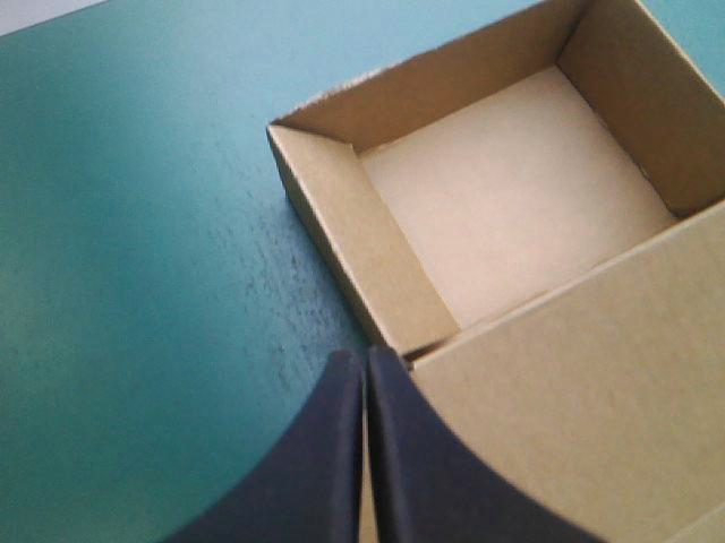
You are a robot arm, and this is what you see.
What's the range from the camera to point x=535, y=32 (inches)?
17in
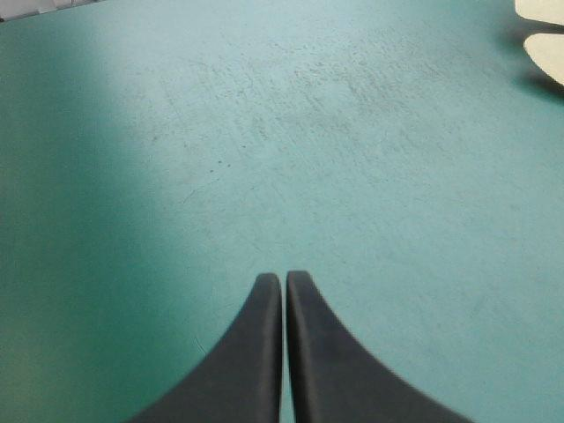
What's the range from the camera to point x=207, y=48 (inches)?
22in
